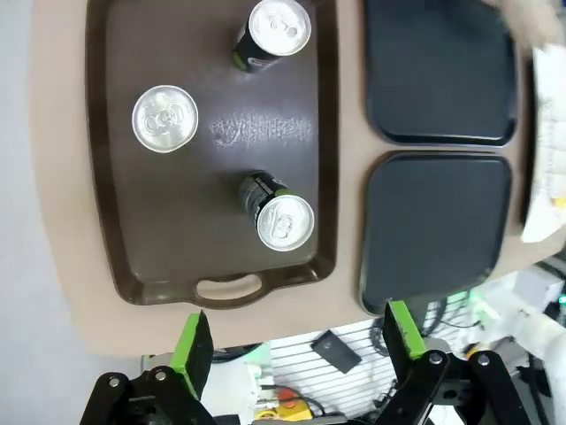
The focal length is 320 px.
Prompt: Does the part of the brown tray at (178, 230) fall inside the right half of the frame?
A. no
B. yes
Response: A

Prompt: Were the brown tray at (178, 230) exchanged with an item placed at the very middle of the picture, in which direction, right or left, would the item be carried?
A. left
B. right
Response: A

